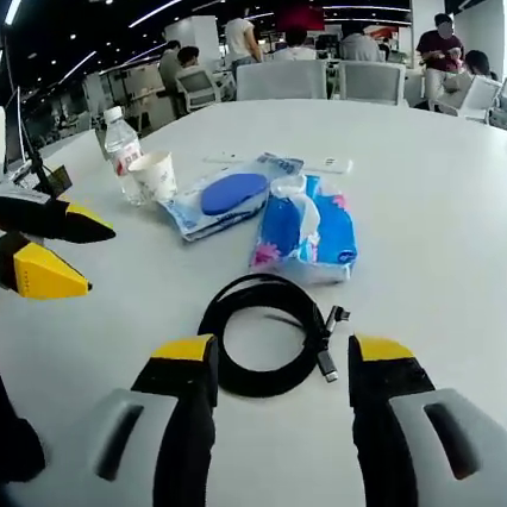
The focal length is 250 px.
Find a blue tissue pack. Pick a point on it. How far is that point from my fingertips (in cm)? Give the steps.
Where the fingertips would meet: at (296, 330), depth ≈ 12.8 cm
Blue tissue pack: at (307, 248), depth ≈ 23.9 cm
Ahead = object depth − fingertip depth = 23.9 − 12.8 = 11.1 cm
Right of the fingertips ≈ 1.9 cm
Down from the fingertips ≈ -3.5 cm
Distance = √(ahead² + right² + down²) = √(11.1² + 1.9² + (-3.5)²) = 11.8 cm
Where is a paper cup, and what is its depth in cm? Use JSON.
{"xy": [151, 170], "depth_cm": 32.9}
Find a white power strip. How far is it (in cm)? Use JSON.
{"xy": [331, 164], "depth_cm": 43.5}
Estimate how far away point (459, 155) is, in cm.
44.7
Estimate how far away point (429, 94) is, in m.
1.938
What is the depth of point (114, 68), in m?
4.053
